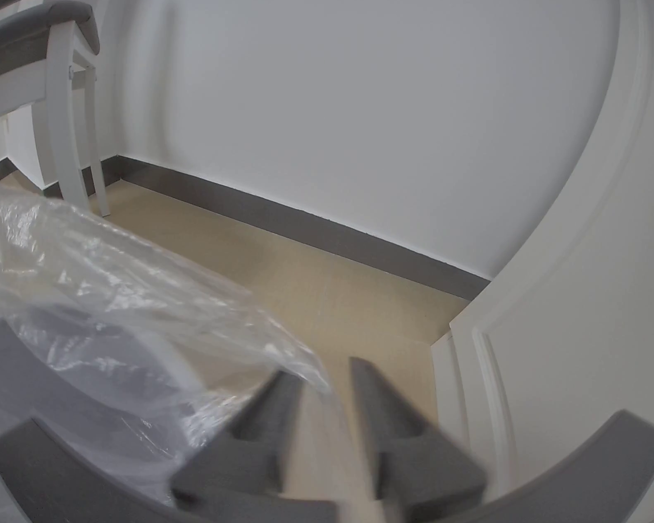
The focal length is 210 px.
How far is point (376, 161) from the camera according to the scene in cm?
41.7

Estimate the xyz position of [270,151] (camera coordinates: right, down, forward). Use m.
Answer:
(-0.127, -0.248, 0.439)

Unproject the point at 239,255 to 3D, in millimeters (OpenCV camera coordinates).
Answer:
(-203, -12, 477)

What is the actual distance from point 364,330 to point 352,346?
0.163ft

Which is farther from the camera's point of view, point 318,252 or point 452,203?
point 318,252

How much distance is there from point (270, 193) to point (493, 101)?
53.8 centimetres

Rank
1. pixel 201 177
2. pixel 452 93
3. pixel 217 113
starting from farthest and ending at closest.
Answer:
pixel 201 177 > pixel 217 113 > pixel 452 93

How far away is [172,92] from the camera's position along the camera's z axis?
36.3 cm

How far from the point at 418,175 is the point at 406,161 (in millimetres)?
41

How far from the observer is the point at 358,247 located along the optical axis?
55.2 centimetres

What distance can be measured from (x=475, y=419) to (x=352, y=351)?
23.5 centimetres

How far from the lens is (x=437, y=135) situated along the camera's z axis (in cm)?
35.8

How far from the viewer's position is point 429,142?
1.219ft

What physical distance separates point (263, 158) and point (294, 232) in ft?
0.661

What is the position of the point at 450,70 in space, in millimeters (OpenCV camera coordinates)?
(234, -352, 275)

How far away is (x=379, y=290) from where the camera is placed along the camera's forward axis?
525 millimetres

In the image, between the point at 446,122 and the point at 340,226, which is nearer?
the point at 446,122

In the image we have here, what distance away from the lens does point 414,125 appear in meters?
0.357

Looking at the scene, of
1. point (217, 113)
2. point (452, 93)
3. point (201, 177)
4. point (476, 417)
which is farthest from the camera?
point (201, 177)

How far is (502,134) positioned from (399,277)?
43.2 cm

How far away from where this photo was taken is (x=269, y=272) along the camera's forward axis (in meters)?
0.468

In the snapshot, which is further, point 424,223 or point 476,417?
point 424,223

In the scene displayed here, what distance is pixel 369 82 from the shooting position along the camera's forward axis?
1.057ft
